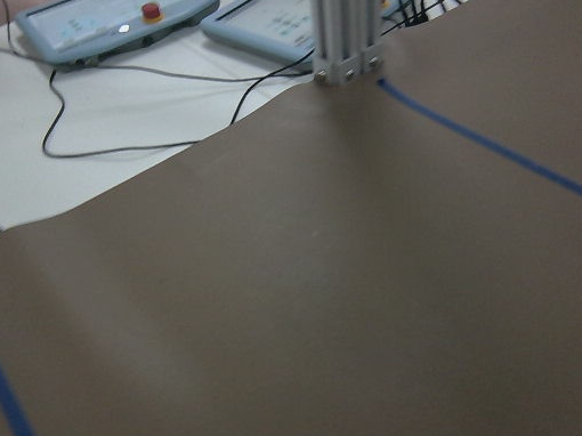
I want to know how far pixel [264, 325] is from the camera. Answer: Estimated at 30.8 cm.
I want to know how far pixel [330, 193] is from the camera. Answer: Estimated at 36.3 cm.
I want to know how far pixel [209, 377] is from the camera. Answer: Estimated at 29.2 cm.
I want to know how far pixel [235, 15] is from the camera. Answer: Estimated at 79.0 cm.
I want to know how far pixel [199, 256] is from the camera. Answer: Estimated at 33.8 cm.
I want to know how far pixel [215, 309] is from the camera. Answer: Estimated at 31.6 cm.
